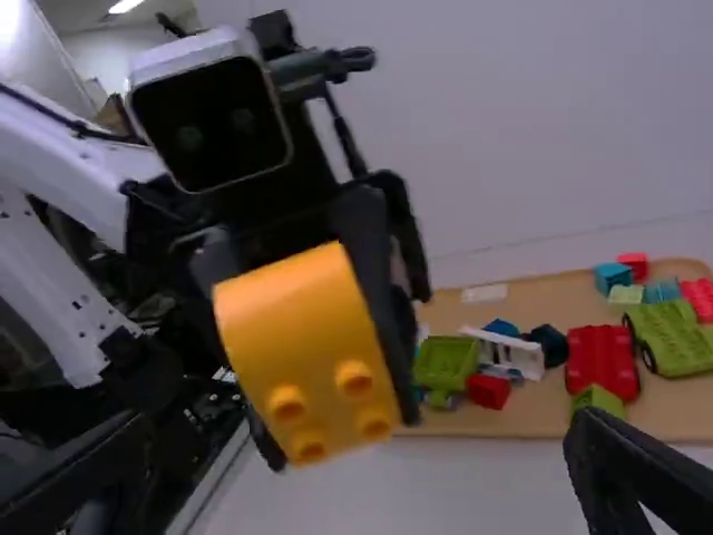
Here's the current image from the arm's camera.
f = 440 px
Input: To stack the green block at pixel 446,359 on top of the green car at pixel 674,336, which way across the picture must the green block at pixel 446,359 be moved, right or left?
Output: Right.
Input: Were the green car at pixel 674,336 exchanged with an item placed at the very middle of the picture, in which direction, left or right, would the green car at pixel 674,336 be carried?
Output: Left.
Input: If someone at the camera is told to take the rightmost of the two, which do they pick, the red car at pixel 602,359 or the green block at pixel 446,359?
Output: The red car.
